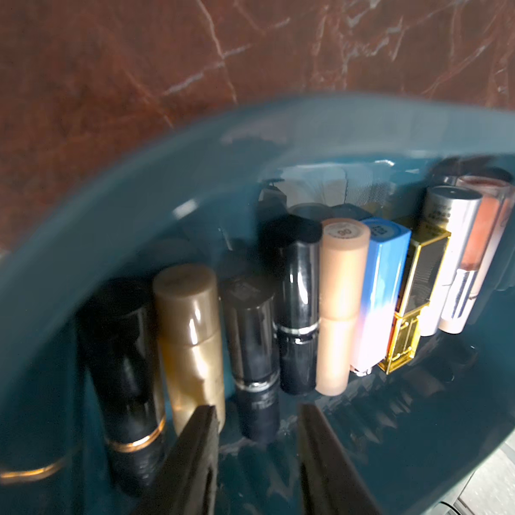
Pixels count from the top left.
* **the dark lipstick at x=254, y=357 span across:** 0.019 meters
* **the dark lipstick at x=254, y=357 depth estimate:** 0.110 meters
